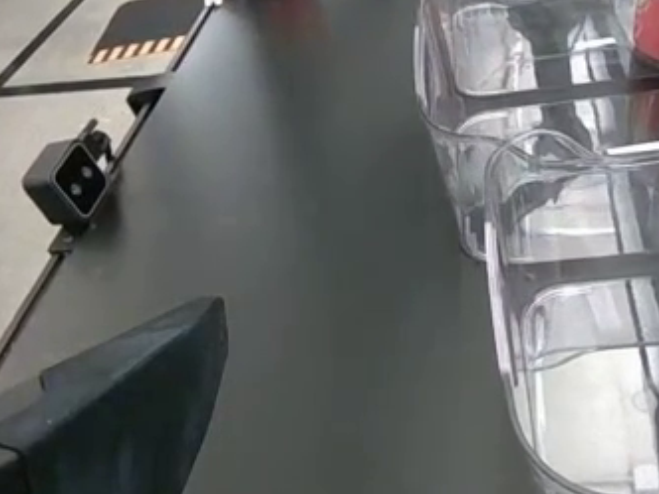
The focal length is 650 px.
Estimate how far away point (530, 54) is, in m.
0.522
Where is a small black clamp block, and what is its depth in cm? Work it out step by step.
Pixel: (66, 177)
Edge pixels: (46, 146), (100, 201)
Span in pixels = √((100 − 46)² + (201 − 146)²) = 77 px
True span ≈ 5.3 cm
Depth = focal length × true span ÷ span in pixels = 650 × 5.3 ÷ 77 = 44.7 cm
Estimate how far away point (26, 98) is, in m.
2.351
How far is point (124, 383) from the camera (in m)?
0.074
